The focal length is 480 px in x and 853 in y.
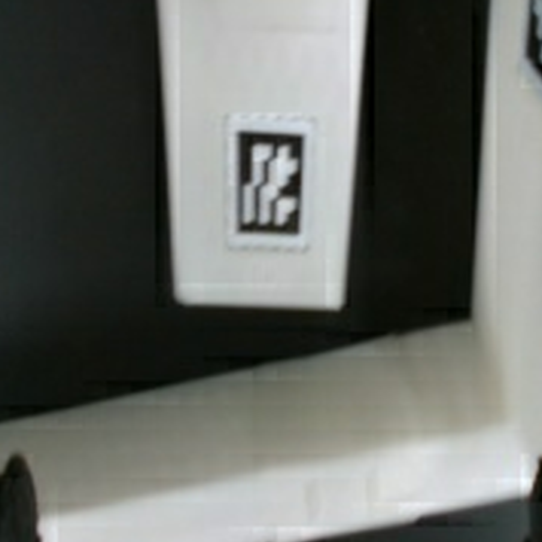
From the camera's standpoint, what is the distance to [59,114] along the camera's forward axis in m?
0.15

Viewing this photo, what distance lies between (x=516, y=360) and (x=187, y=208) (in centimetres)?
10.4

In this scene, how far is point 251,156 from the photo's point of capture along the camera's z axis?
14.0 centimetres

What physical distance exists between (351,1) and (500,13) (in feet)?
0.15

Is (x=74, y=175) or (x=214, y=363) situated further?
(x=214, y=363)

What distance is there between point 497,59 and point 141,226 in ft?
0.37

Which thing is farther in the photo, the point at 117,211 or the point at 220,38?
the point at 117,211

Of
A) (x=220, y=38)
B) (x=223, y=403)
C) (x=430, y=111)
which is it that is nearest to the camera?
(x=220, y=38)

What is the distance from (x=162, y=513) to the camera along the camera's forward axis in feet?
0.53

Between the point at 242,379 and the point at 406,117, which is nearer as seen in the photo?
the point at 406,117

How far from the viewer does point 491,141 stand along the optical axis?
15.2 cm

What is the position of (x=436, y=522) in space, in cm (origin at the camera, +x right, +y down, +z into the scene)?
(7.3, 6.2, 21.6)

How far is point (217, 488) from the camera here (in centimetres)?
15.9

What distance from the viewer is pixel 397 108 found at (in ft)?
0.49

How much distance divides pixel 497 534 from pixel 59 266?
195 mm

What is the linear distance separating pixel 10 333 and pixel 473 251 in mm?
165

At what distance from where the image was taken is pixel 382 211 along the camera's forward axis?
0.532 feet

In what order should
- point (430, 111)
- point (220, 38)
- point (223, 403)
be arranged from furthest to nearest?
point (223, 403)
point (430, 111)
point (220, 38)

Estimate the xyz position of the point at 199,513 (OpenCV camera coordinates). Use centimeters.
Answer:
(-2.4, 4.6, 16.1)

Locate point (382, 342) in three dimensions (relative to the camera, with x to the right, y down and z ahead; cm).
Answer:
(4.1, 1.5, 17.9)

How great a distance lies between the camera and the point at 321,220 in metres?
0.15

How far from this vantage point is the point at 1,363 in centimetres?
17.7

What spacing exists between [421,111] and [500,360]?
0.05 meters
